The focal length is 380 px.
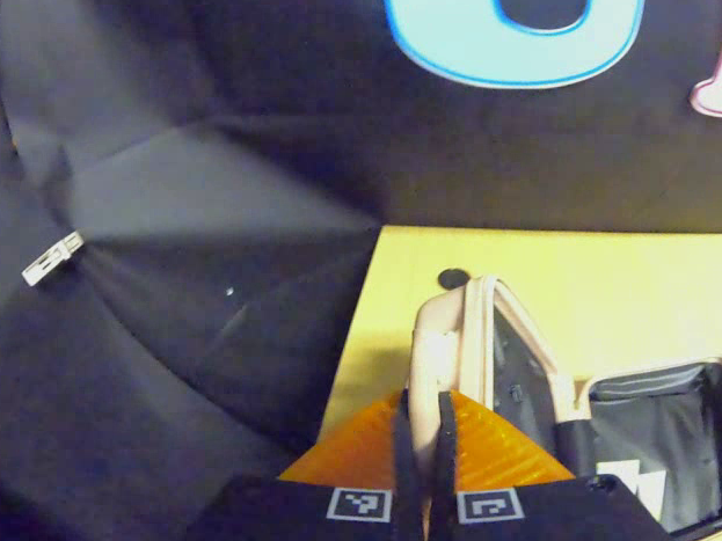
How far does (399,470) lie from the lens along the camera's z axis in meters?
0.088

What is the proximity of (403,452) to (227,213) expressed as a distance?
479 millimetres

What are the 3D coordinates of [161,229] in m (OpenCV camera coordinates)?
(-0.273, -0.052, 0.450)

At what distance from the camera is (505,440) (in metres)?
0.099

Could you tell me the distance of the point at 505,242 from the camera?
0.560 metres

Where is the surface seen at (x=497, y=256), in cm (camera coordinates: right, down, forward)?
(21.1, -2.2, 54.6)

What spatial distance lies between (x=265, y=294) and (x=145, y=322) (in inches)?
8.53

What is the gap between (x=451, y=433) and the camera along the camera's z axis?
107 millimetres

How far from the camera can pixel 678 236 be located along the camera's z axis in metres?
0.469

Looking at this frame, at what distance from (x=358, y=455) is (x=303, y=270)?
55.8 centimetres

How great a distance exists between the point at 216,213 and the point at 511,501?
20.19 inches

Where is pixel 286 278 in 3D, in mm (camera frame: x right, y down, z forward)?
(-128, 18, 631)

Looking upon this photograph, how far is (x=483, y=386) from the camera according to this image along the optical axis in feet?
0.476

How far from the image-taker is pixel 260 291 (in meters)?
0.606

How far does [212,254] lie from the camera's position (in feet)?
1.708

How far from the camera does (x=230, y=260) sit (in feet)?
1.791
